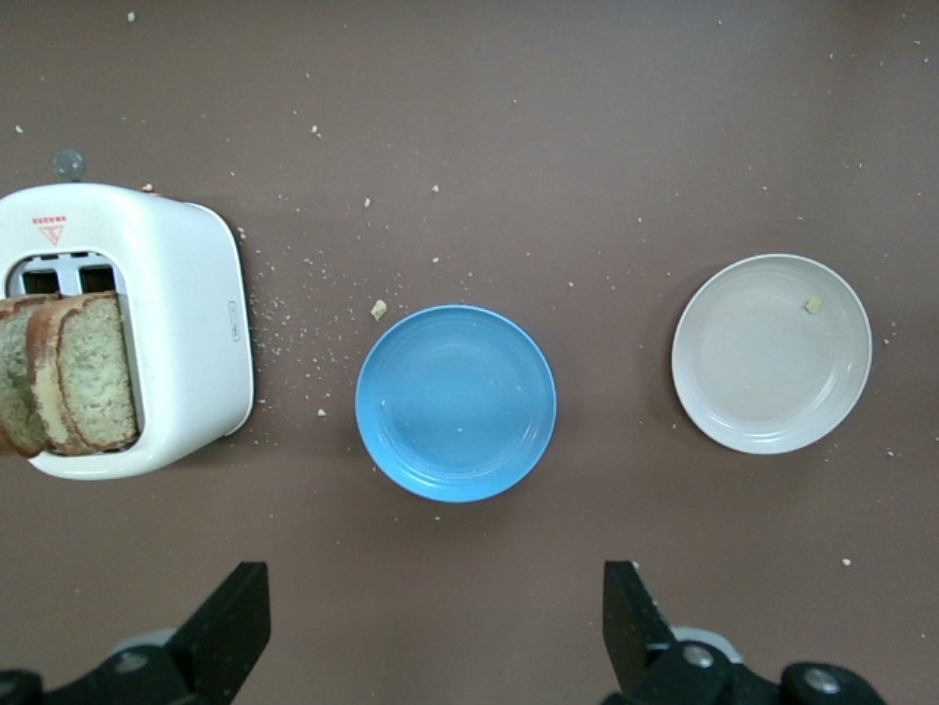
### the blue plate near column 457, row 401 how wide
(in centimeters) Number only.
19.9

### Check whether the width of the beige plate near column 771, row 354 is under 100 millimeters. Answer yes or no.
No.

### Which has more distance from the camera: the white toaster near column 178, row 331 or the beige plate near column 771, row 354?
beige plate

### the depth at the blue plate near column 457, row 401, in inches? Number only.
22.8

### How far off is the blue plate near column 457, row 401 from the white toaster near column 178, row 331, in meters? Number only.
0.263

